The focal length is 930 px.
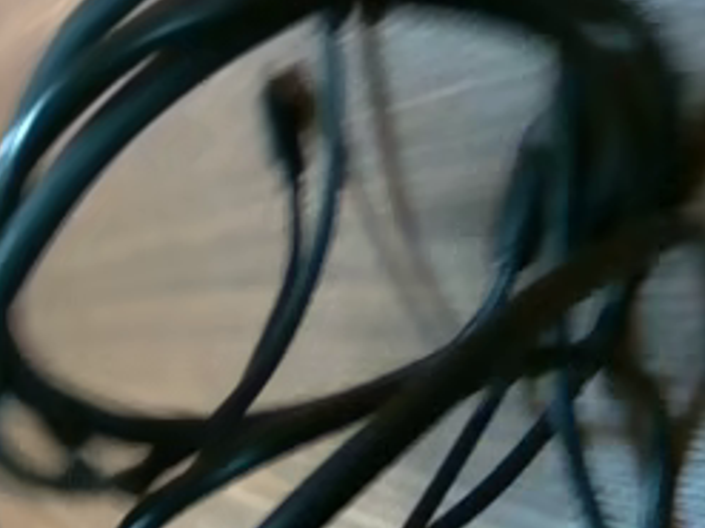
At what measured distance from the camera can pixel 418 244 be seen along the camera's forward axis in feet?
0.58

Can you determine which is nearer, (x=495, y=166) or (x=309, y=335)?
(x=495, y=166)

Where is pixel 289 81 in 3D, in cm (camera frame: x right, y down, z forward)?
(-1.4, -3.9, 20.0)

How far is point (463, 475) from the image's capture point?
0.598 feet

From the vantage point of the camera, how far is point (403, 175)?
0.584ft

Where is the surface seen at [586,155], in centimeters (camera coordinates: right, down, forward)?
(3.1, -1.5, 12.9)

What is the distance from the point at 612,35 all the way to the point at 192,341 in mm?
171

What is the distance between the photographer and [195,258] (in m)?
0.25

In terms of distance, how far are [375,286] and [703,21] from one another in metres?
0.09

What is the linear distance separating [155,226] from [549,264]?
0.15 meters

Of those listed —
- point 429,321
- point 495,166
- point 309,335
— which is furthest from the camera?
point 309,335

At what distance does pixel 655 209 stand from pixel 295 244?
96mm

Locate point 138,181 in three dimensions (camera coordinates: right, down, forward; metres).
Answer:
(-0.064, -0.025, 0.274)

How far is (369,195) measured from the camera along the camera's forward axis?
0.19 metres

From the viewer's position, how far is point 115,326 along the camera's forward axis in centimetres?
31.5

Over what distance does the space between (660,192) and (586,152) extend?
1.2 centimetres

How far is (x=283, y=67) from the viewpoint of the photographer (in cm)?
20.1

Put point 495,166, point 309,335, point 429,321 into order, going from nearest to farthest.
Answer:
point 495,166
point 429,321
point 309,335

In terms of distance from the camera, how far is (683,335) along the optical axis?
136 millimetres

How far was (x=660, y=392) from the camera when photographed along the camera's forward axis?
14.2 centimetres

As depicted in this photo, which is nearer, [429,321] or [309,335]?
[429,321]

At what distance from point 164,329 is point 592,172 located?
18.0 cm
